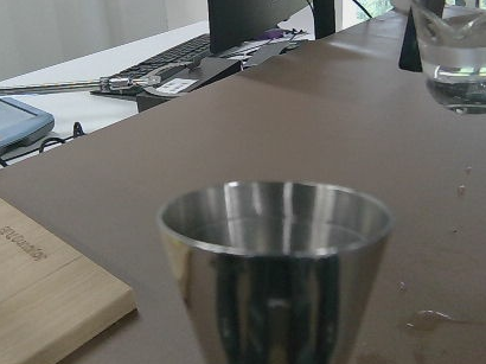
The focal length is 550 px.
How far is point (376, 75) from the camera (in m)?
0.811
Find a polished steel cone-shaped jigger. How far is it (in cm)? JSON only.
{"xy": [274, 260], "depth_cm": 11.8}
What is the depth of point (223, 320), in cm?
12.3
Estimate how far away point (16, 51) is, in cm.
263.5
